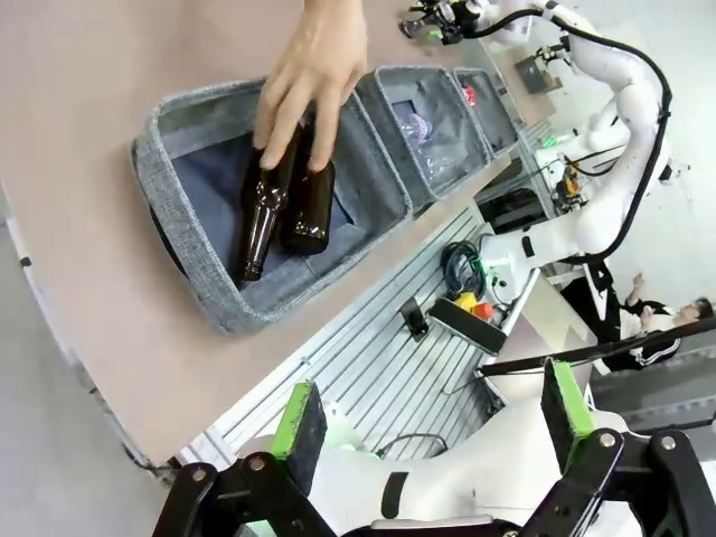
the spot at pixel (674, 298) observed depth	293.2 centimetres
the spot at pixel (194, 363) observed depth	36.3 centimetres
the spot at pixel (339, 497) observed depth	43.8 centimetres
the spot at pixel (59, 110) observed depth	30.1 centimetres
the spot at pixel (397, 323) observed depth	80.9 centimetres
